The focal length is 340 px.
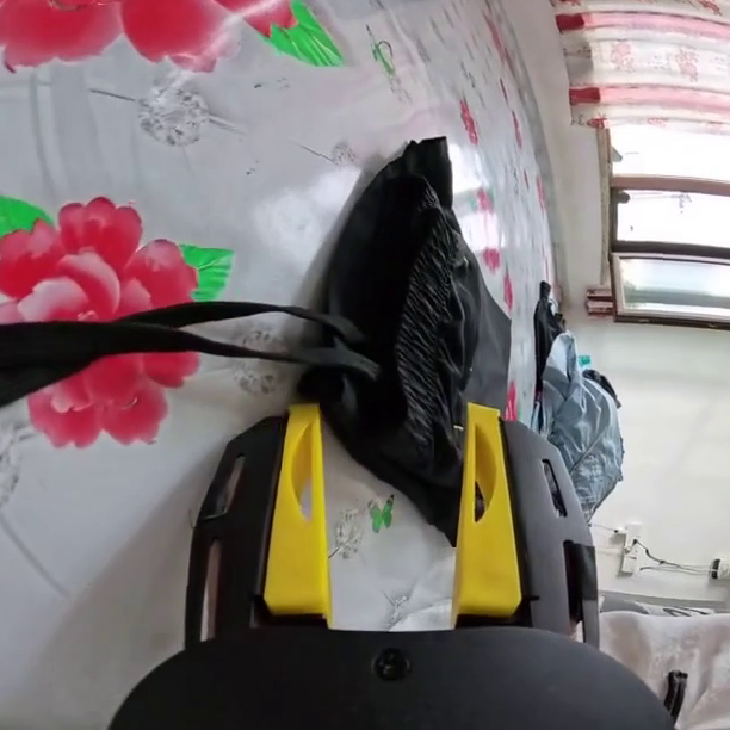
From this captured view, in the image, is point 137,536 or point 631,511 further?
point 631,511

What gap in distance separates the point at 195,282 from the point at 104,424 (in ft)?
0.188

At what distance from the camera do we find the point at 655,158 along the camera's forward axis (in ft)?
4.107

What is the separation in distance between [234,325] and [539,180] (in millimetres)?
1732

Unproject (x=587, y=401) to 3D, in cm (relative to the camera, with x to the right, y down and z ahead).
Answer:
(70.5, 10.1, 91.2)

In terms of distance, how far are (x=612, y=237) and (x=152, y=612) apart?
264.9 cm

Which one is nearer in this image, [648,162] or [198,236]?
[198,236]

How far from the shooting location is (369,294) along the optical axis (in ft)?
0.588

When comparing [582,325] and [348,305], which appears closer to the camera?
[348,305]

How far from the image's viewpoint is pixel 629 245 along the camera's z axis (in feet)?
5.931

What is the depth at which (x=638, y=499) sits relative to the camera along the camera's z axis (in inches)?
58.91

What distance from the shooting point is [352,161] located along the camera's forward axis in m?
0.187

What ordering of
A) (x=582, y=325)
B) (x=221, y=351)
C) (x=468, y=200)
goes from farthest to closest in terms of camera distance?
(x=582, y=325), (x=468, y=200), (x=221, y=351)

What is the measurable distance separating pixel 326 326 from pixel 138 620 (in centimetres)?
14.3

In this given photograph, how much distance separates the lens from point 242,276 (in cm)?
13.0

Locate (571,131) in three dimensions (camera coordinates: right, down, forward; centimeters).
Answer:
(94.8, -116.5, 121.1)

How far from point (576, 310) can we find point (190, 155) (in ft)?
9.051

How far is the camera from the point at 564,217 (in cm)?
167.9

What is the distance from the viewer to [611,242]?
183.9 cm

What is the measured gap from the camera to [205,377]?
0.377ft

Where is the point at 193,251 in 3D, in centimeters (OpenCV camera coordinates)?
(-6.3, -4.2, 11.2)

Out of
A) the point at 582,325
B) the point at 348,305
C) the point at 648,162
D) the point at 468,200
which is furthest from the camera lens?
the point at 582,325

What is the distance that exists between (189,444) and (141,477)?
21 millimetres
